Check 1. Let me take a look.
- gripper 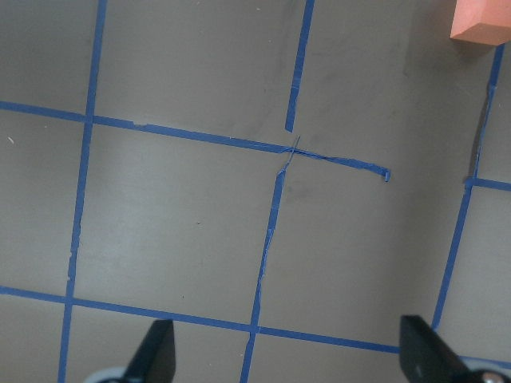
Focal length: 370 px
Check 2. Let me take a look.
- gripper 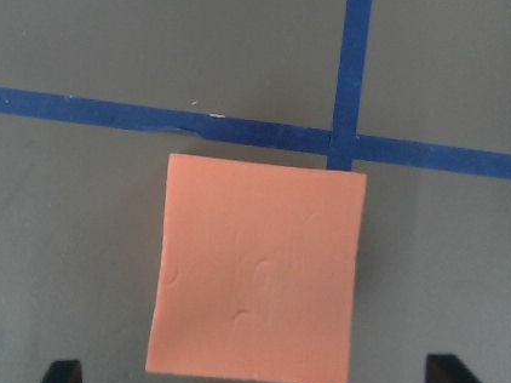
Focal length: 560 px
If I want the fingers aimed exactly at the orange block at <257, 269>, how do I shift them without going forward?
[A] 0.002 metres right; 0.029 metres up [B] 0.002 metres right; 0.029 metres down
A
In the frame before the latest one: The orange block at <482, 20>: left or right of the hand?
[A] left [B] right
B
